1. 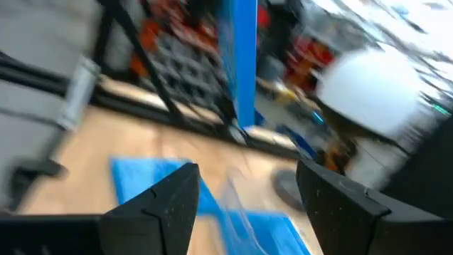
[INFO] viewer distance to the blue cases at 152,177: 16.4 inches.
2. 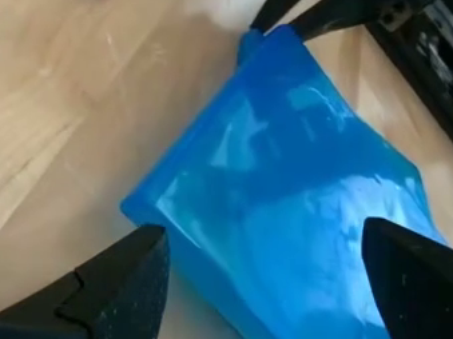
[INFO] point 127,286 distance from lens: 2.9 inches.
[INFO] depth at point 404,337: 3.4 inches.
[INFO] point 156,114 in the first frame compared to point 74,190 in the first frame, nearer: Point 74,190 in the first frame.
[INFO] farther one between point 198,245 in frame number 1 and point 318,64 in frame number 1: Point 318,64 in frame number 1.
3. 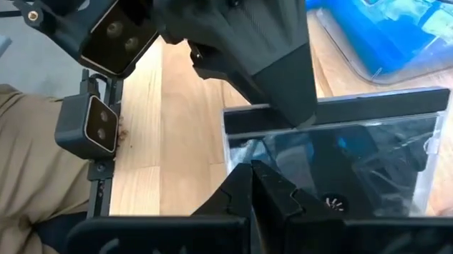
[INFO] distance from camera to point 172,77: 10.7 inches.
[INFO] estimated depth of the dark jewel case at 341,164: 5.3 inches.
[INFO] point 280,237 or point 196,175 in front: Point 280,237.
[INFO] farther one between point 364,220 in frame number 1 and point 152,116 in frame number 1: Point 152,116 in frame number 1.
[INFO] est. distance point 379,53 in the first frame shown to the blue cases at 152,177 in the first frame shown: 20.4 inches.
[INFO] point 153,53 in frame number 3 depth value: 11.4 inches.
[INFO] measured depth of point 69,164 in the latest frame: 19.2 inches.
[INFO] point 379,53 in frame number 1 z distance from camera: 18.5 inches.
